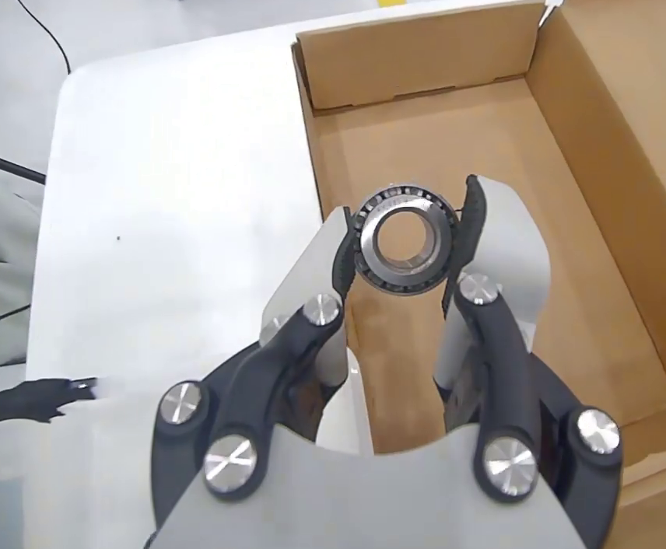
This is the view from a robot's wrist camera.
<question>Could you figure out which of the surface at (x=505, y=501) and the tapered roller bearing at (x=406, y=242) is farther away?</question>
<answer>The tapered roller bearing at (x=406, y=242)</answer>
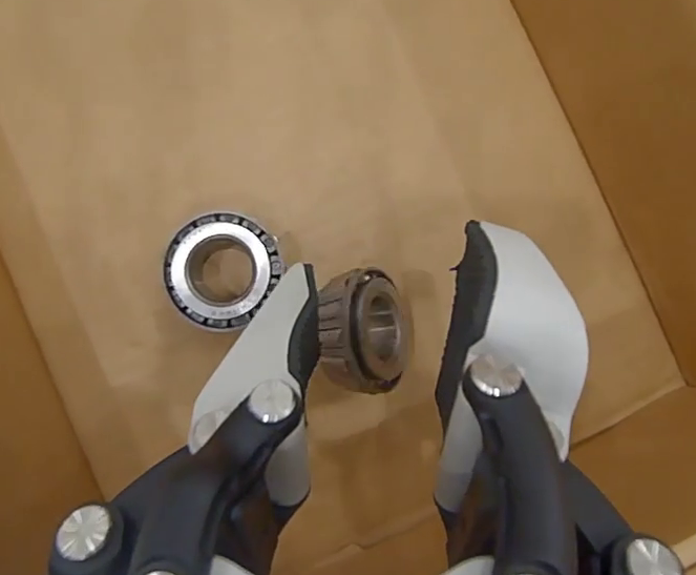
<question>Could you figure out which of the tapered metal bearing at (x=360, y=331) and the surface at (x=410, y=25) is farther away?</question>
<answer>The surface at (x=410, y=25)</answer>
